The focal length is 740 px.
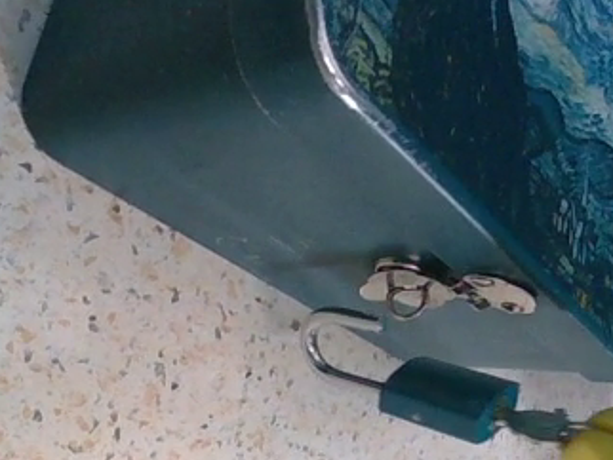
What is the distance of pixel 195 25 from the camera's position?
4.41 inches

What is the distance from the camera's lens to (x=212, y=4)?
0.361ft

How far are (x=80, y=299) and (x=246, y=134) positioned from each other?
59mm

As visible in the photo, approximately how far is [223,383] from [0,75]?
0.293ft

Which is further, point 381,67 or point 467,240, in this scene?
point 467,240

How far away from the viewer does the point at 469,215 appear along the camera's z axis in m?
0.130

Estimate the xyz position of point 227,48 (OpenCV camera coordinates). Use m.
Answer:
(-0.011, -0.025, 0.106)

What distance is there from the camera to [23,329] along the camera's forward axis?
5.54 inches

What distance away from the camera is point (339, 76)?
0.101 m

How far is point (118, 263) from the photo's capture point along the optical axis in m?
0.161

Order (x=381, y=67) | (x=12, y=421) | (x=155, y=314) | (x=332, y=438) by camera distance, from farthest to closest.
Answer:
1. (x=332, y=438)
2. (x=155, y=314)
3. (x=12, y=421)
4. (x=381, y=67)

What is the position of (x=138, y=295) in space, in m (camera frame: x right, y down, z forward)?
(-0.038, 0.015, 0.164)

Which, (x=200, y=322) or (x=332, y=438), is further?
(x=332, y=438)

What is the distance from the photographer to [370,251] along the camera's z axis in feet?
0.518

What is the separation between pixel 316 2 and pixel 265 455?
131 millimetres

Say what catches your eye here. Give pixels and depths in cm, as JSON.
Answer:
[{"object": "small teal padlock", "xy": [448, 398], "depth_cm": 16.6}, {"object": "dark blue tin", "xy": [197, 50], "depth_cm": 11.1}, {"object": "thin silver key", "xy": [543, 426], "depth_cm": 15.9}]

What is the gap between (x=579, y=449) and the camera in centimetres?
15.0

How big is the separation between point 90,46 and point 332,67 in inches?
2.13
